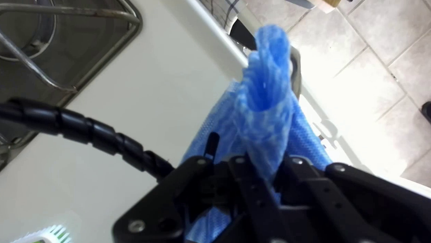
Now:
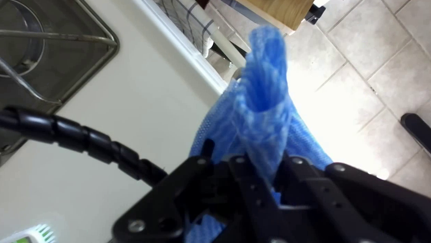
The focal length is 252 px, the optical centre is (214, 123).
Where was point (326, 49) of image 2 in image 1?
[345, 32]
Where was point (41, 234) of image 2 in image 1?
[56, 237]
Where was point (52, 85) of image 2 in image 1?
[65, 70]
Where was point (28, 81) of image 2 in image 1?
[38, 65]
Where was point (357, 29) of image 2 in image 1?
[379, 11]
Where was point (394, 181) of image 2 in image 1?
[411, 172]
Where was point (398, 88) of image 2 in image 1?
[421, 74]
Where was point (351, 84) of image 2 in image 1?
[371, 70]
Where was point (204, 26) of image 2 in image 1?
[231, 3]
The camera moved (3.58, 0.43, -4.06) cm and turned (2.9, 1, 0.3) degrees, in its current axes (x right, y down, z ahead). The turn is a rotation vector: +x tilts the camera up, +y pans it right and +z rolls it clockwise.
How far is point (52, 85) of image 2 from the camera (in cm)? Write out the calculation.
Same point in image 1: (65, 70)
Lens distortion: small
With the camera's turn undone = (65, 70) rotated by (-2.9, -1, -0.3) degrees = (60, 83)
Shift in x = 60 − 52 = 8 px, too small to triangulate
Depth by eye ≈ 32.4 cm
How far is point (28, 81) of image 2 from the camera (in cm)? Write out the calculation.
Same point in image 1: (38, 65)
Lens distortion: small
With the camera's turn undone = (38, 65) rotated by (-2.9, -1, -0.3) degrees = (33, 79)
Shift in x = 33 − 28 = 5 px, too small to triangulate
Depth by eye ≈ 32.5 cm
